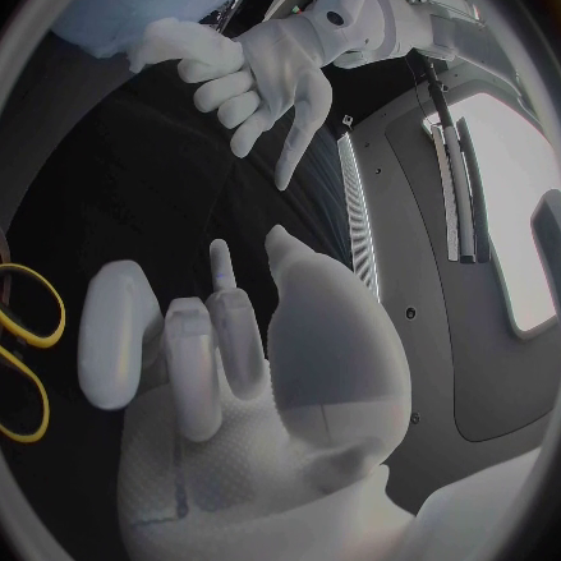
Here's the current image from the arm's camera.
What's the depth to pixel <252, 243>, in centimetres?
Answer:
71 centimetres
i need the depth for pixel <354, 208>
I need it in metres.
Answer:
1.89 metres
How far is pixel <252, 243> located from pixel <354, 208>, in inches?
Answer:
65 inches
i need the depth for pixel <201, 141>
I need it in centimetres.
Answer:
58 centimetres
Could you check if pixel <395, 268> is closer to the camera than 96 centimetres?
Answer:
No
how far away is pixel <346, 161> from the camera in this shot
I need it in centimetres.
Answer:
224 centimetres
